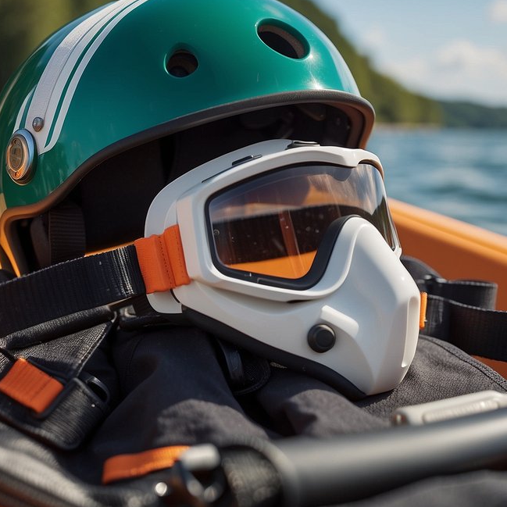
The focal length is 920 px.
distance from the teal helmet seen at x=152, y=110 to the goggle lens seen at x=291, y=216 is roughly 4.4in
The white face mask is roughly 6.8in across.
